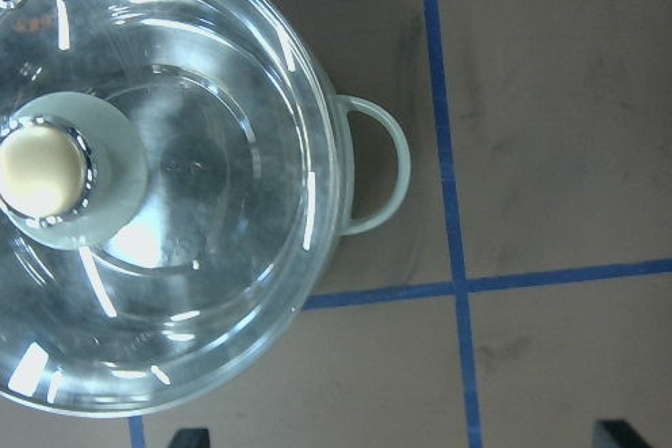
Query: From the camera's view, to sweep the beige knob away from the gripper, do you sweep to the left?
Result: yes
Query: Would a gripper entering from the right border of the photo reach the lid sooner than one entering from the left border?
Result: no
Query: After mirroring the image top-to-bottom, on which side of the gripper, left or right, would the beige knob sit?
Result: left
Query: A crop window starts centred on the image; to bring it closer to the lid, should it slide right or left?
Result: left
